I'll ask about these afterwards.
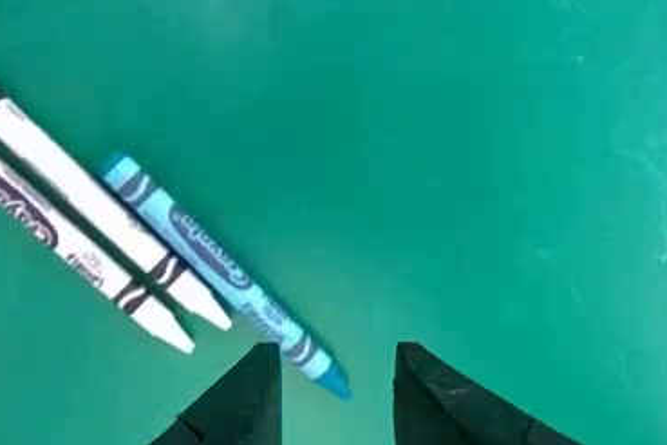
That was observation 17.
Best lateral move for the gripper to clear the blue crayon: right.
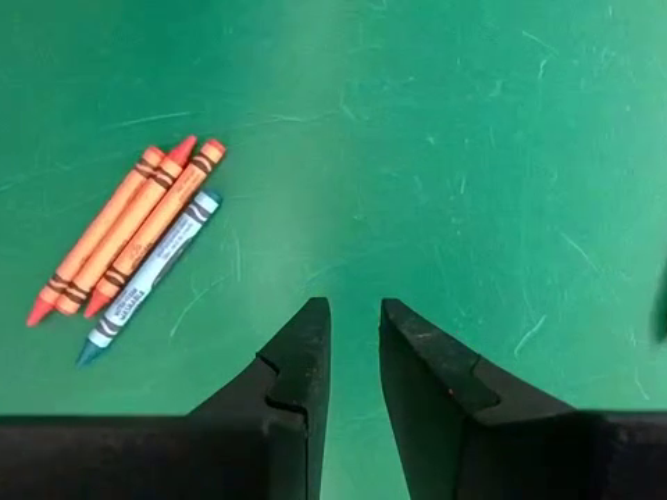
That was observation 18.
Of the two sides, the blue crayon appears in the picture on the left.
